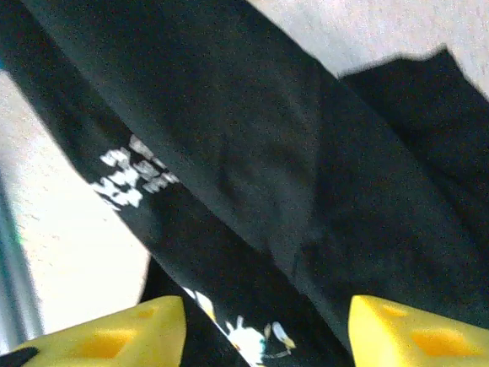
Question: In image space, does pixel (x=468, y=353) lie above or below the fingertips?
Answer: Below

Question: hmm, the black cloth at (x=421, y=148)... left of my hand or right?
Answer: Right

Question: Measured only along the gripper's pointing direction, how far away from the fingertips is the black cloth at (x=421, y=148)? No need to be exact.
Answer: Around 20 centimetres

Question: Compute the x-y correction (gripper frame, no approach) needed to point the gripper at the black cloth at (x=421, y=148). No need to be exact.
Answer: Right by 13 centimetres, down by 2 centimetres

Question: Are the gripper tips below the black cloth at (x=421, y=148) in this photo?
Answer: Yes

